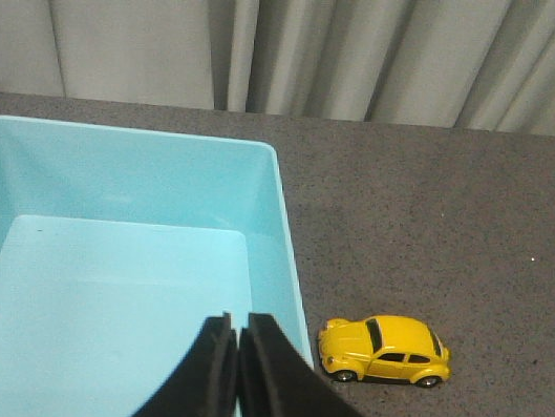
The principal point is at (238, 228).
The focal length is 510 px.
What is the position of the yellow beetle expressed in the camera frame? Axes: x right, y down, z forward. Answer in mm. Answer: 111, 89, 390
